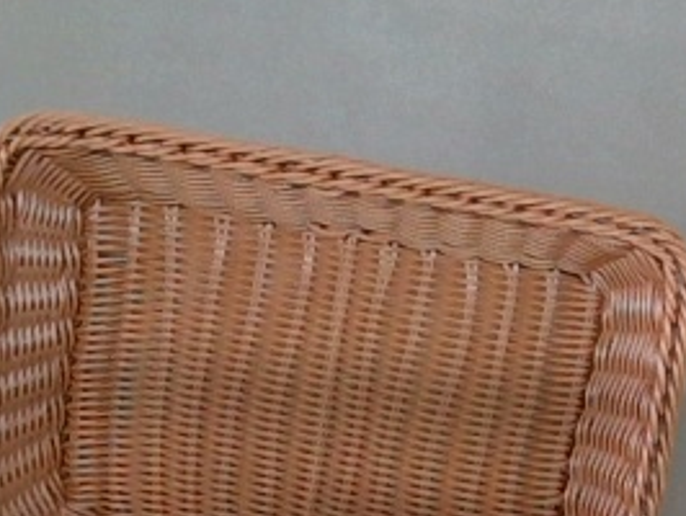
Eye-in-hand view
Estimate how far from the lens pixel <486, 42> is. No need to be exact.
521 mm
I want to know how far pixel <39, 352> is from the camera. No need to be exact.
525 mm
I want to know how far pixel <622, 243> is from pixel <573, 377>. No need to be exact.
89 mm
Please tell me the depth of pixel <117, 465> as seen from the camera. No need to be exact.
548 mm
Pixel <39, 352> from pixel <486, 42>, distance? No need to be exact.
279 mm
